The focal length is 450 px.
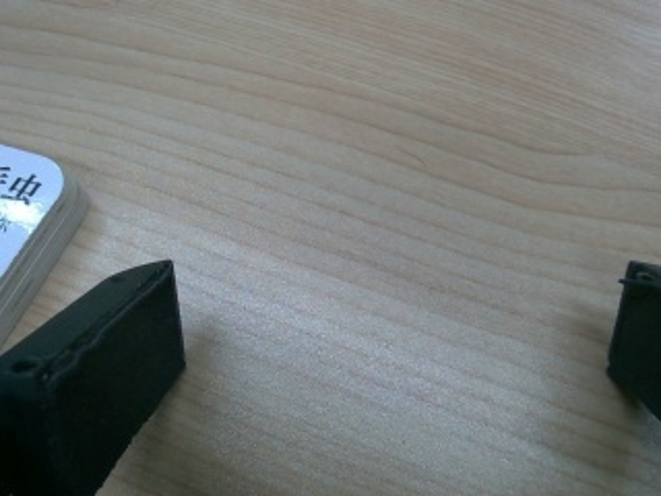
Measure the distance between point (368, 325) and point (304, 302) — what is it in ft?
0.051

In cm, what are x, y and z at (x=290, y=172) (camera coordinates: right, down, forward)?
(-1.0, -2.0, 11.9)

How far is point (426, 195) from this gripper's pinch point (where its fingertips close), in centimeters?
2.2

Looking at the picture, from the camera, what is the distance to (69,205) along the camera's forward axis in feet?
0.362

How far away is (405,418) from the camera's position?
0.090 metres

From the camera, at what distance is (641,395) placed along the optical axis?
74 mm

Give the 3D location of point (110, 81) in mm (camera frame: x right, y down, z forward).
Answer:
(-65, -50, 137)

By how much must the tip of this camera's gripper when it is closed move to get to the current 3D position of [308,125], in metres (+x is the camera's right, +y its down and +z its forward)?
(-0.021, -0.041, 0.014)

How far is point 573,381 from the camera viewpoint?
0.091 m

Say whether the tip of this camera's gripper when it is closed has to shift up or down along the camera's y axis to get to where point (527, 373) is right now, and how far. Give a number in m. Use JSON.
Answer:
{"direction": "down", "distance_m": 0.020}

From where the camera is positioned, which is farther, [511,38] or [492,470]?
[511,38]

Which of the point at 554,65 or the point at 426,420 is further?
the point at 554,65

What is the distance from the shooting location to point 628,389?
3.54 inches

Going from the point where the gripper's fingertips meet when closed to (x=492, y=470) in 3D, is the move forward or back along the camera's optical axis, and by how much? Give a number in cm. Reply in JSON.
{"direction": "back", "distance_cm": 2.6}

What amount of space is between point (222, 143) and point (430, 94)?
61 millimetres

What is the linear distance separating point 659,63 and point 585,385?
0.105 metres

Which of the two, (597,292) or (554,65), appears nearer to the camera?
(597,292)

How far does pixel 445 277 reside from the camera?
0.103m

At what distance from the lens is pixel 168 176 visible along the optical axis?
12.0cm

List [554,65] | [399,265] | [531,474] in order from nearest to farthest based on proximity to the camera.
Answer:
[531,474]
[399,265]
[554,65]

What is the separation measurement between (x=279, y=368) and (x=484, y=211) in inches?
2.44

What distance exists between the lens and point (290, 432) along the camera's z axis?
0.091 m

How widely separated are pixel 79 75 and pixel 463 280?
12.7 cm

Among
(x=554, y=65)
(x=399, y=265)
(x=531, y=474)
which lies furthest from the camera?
(x=554, y=65)

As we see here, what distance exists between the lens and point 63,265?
0.110 metres

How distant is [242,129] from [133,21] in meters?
0.061

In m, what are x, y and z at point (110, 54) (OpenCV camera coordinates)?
(-0.068, -0.060, 0.142)
